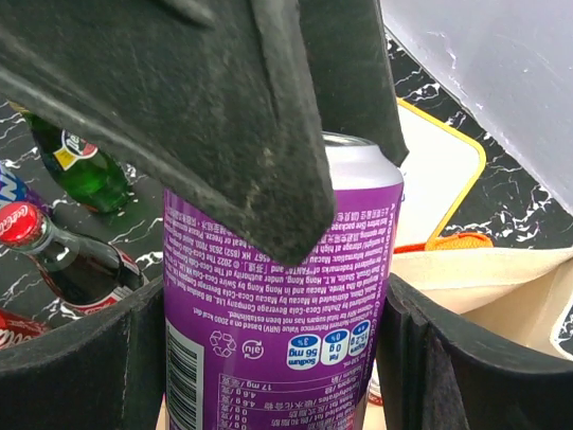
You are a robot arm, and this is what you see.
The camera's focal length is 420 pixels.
Measured point to point, the surface at (215,265) and the surface at (562,171) are 552 millimeters apart.
Measured in 3D, the distance from the surface at (160,89) to the surface at (59,201) is 535 millimeters.
Between the surface at (393,24) and the surface at (215,265), the greater distance from the camera belongs to the surface at (393,24).
